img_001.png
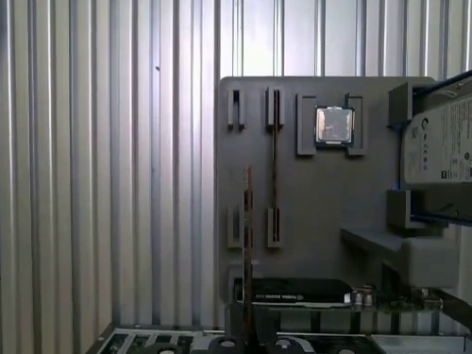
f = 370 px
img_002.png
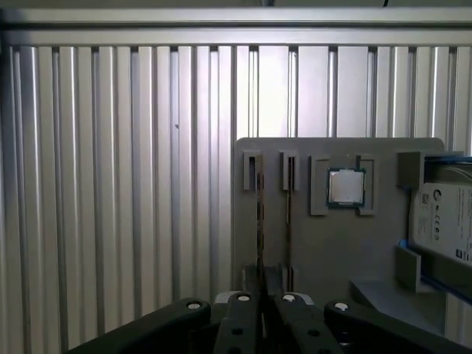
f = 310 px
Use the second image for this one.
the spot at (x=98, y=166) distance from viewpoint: 31.1 centimeters
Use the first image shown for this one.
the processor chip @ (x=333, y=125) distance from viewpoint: 34.5 centimeters
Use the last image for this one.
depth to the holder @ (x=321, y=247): 30.0 centimeters
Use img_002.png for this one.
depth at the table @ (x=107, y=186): 30.9 centimeters
